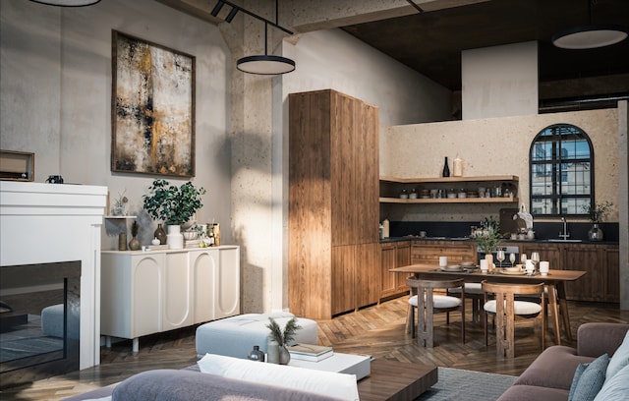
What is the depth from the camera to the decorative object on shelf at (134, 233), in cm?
675.6
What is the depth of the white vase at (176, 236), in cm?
696.9
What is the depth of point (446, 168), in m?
10.836
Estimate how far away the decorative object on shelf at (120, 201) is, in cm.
678.1
